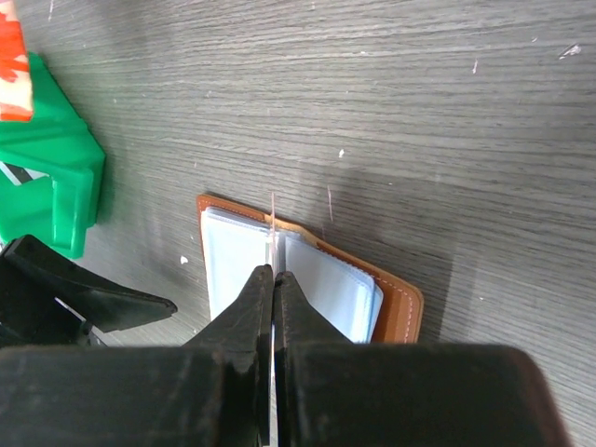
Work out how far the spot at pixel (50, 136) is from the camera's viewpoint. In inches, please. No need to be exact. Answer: It's 12 in away.
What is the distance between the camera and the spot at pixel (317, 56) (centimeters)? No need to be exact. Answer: Depth: 17 cm.
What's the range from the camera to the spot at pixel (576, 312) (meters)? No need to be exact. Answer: Its depth is about 0.13 m.
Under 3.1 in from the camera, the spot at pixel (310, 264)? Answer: No
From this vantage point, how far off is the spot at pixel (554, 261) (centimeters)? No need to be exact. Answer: The depth is 13 cm.
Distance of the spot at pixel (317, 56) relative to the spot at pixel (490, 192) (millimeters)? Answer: My estimate is 89 mm.
